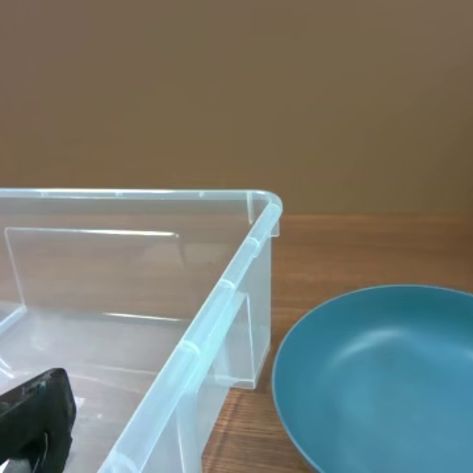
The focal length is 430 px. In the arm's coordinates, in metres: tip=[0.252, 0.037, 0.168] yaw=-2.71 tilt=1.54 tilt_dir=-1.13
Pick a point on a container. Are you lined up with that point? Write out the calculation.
Container: at (100, 283)
Where the gripper would land if it went straight down: below the picture
Error right in the picture ≈ -0.198 m
Error up in the picture ≈ 0.283 m
Picture right, in the arm's axes = (cos(yaw), sin(yaw)) = (cos(-2.71), sin(-2.71)) = (-0.908, -0.418)
Picture up, in the arm's axes = (-sin(yaw), cos(yaw)) = (0.418, -0.908)
Move = error right × picture right + error up × picture up = -0.198 × (-0.908, -0.418) + 0.283 × (0.418, -0.908) = (0.298, -0.174) m
Goal = tip + move = (0.252, 0.037) + (0.298, -0.174) = (0.550, -0.137) m
Distance to move = √(0.298² + (-0.174)²) = 0.345 m
Lined up (within 0.02 m)? 0.345 ≥ 0.02, so no
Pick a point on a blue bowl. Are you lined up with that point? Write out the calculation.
Blue bowl: at (389, 354)
Where the gripper would land if it went straight down: below the picture
Error right in the picture ≈ 0.072 m
Error up in the picture ≈ 0.208 m
Picture right, in the arm's axes = (cos(yaw), sin(yaw)) = (cos(-2.71), sin(-2.71)) = (-0.908, -0.418)
Picture up, in the arm's axes = (-sin(yaw), cos(yaw)) = (0.418, -0.908)
Move = error right × picture right + error up × picture up = 0.072 × (-0.908, -0.418) + 0.208 × (0.418, -0.908) = (0.022, -0.219) m
Goal = tip + move = (0.252, 0.037) + (0.022, -0.219) = (0.274, -0.182) m
Distance to move = √(0.022² + (-0.219)²) = 0.220 m
Lined up (within 0.02 m)? 0.220 ≥ 0.02, so no
